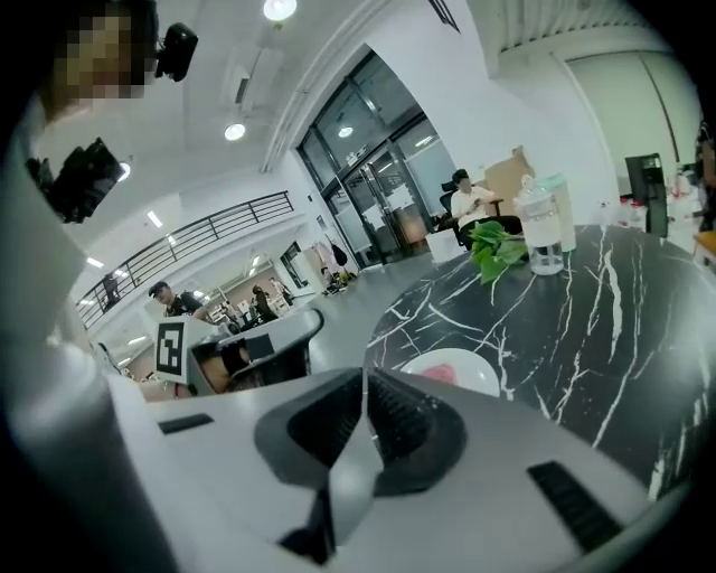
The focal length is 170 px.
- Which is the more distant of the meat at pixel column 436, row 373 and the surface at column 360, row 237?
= surface at column 360, row 237
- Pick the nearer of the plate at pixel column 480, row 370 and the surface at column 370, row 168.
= plate at pixel column 480, row 370
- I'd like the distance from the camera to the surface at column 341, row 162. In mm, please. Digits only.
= 3636
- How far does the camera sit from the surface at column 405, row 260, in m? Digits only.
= 3.907
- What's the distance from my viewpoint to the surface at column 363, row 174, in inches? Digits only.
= 136.9
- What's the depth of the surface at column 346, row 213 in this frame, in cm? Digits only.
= 422.8
